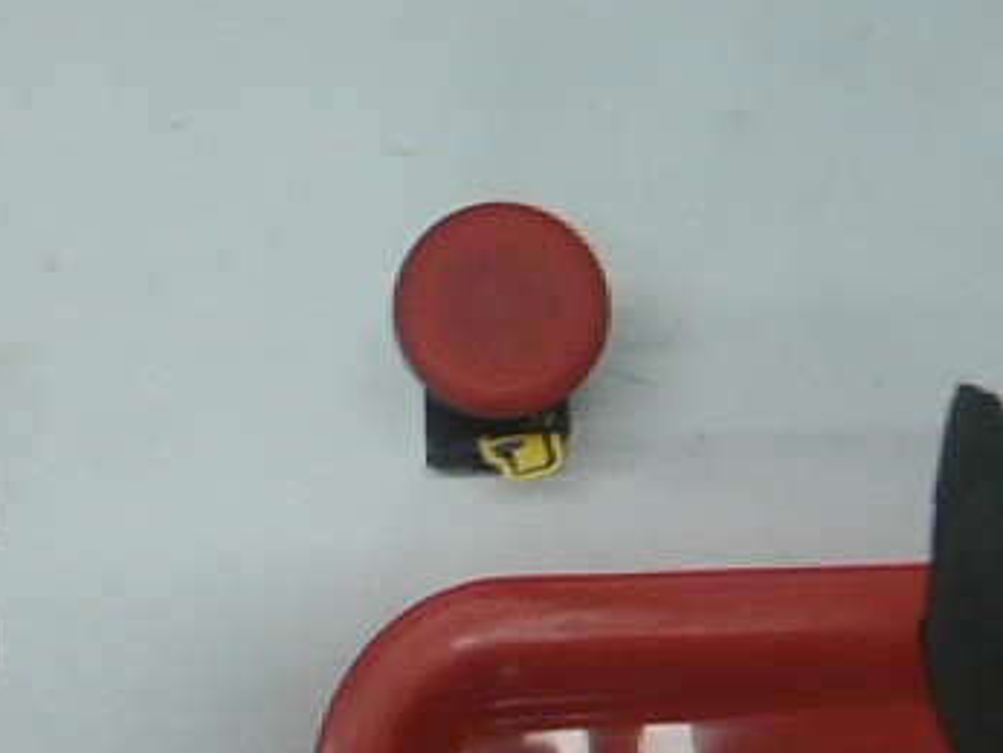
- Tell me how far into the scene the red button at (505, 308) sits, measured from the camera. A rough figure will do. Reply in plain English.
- Measured from the camera, the red button at (505, 308) is 235 mm away.
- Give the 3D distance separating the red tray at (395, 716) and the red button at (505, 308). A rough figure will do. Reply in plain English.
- A straight line from the red tray at (395, 716) to the red button at (505, 308) would be 79 mm long.
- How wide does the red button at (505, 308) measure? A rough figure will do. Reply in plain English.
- Measured across, the red button at (505, 308) comes to 36 mm.
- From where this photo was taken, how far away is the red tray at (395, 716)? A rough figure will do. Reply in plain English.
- As far as I can tell, the red tray at (395, 716) is 254 mm from the camera.
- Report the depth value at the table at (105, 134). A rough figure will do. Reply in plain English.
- The estimated depth of the table at (105, 134) from the camera is 324 mm.
